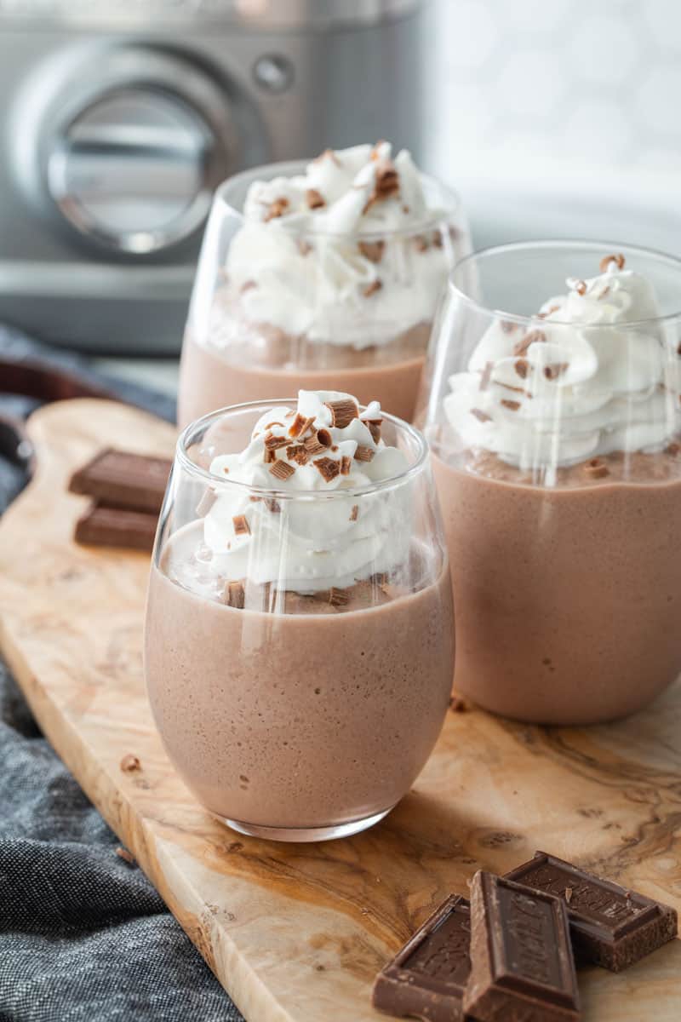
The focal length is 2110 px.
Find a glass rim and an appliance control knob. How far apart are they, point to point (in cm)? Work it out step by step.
Glass rim: pixel (295, 494), depth ≈ 54.1 cm
Appliance control knob: pixel (137, 150), depth ≈ 90.4 cm
Offset across the image ≈ 16.8 cm
Depth offset = 90.4 − 54.1 = 36.3 cm
Total distance = √(offset across the image² + depth offset²) = √(16.8² + 36.3²) = 40.0 cm
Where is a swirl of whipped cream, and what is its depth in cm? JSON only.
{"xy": [332, 255], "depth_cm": 66.4}
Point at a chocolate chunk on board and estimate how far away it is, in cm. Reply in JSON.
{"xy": [123, 479], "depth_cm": 76.0}
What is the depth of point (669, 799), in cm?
61.3
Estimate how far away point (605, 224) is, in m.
1.17
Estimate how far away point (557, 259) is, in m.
0.65
